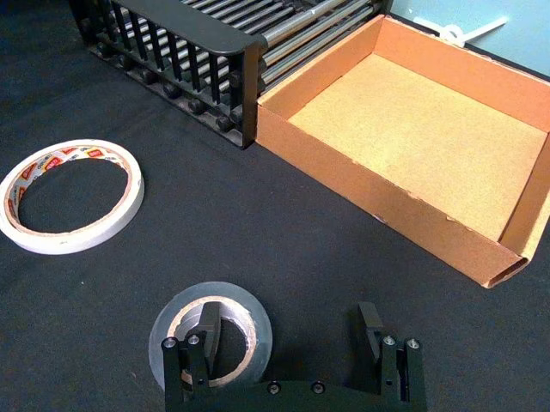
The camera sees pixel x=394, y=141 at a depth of 29.0 centimeters.
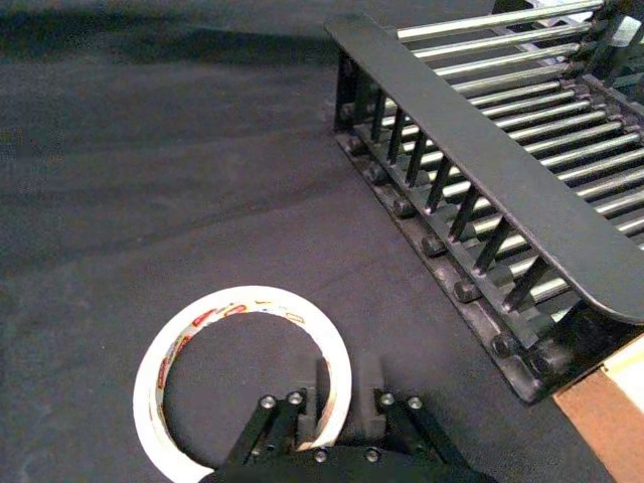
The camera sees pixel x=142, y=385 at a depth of 16.6 centimeters.
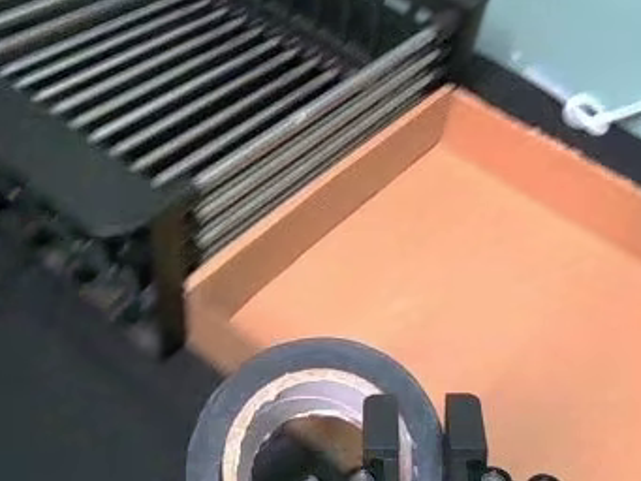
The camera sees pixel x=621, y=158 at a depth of 44.2 centimeters.
